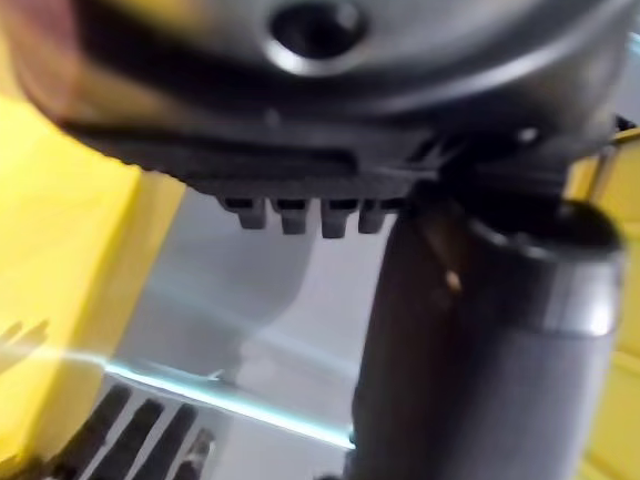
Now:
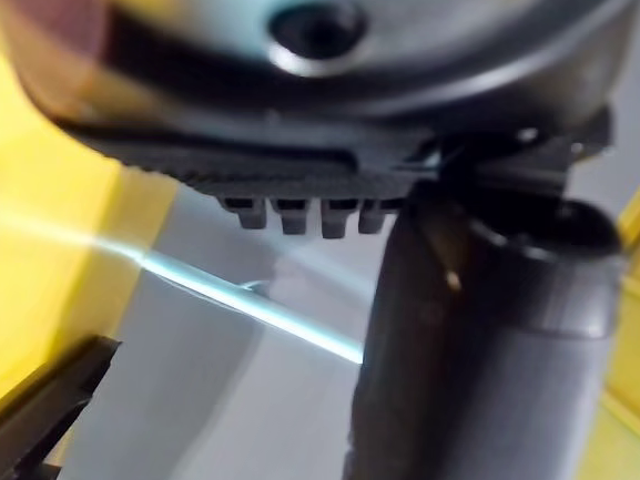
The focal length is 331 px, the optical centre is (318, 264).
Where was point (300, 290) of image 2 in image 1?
[265, 374]
